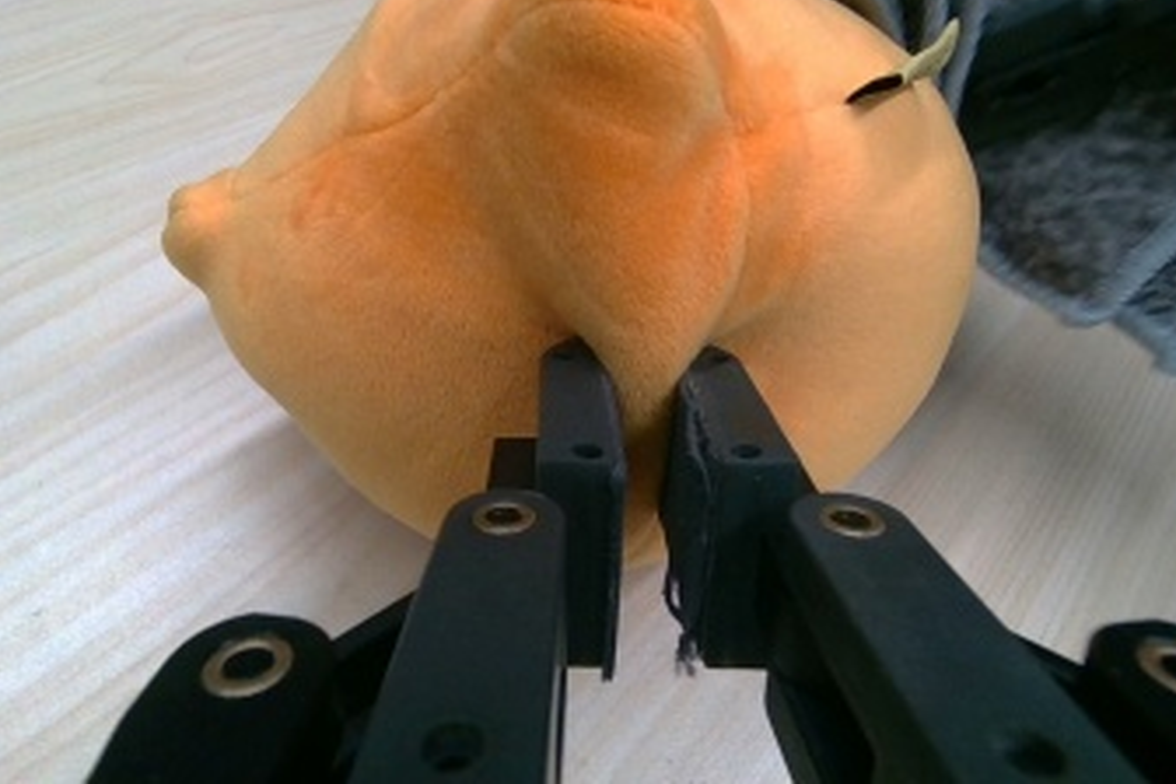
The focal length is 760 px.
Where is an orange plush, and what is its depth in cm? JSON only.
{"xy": [572, 159], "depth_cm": 9.1}
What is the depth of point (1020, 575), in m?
0.196
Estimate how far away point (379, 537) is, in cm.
16.7
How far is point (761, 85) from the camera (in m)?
0.102
